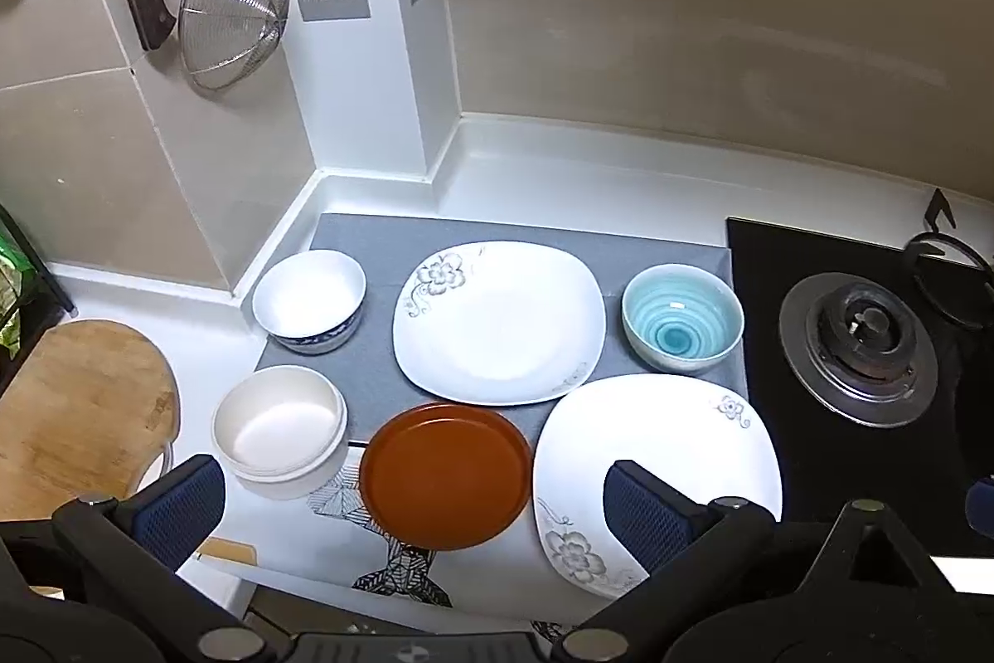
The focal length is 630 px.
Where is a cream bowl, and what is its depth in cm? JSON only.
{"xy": [278, 441], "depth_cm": 56.6}
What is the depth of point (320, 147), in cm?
74.3
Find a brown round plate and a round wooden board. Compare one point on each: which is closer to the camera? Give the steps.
Brown round plate: pixel (444, 475), depth ≈ 52.7 cm
Round wooden board: pixel (65, 411), depth ≈ 61.8 cm
Comparison: 52.7 < 61.8
Answer: brown round plate
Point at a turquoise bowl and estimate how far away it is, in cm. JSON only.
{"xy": [681, 321], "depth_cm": 59.6}
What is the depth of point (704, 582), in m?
0.07
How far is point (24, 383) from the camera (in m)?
0.65
